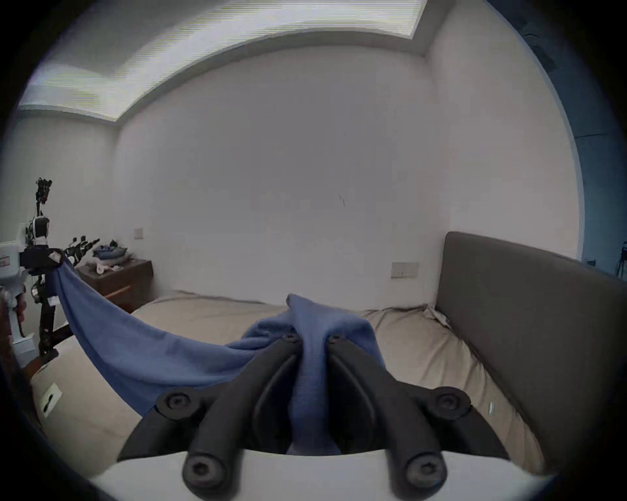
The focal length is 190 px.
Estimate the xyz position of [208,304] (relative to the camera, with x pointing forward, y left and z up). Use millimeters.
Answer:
(1090, 707, -358)

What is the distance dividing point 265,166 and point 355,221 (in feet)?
2.033

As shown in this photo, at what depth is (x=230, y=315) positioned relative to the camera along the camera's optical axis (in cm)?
98.7

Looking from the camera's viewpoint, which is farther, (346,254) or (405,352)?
(346,254)

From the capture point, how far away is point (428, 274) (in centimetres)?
101.7

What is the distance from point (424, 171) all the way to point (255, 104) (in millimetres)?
1134

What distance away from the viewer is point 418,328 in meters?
0.826

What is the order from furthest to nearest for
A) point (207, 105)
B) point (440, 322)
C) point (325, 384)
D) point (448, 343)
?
1. point (207, 105)
2. point (440, 322)
3. point (448, 343)
4. point (325, 384)

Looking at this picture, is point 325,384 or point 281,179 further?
point 281,179

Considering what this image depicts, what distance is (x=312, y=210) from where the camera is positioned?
1.031m

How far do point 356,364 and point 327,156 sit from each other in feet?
3.504

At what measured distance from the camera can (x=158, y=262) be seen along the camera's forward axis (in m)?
1.247

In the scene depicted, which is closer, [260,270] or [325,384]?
[325,384]

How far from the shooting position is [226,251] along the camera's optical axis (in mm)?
1144

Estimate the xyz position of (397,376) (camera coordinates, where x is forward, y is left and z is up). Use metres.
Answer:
(0.542, -0.314, -0.466)

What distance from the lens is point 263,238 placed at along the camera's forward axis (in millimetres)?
1096

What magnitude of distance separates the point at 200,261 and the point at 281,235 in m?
0.658

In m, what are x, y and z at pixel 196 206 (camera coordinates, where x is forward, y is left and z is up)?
(1.109, 0.812, 0.312)

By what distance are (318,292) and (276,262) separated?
0.318m

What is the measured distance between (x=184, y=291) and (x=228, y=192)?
88.0 cm

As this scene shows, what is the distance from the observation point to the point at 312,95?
88.1 cm

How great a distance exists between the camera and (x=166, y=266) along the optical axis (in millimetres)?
1242

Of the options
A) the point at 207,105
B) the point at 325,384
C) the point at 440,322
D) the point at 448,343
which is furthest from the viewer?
the point at 207,105
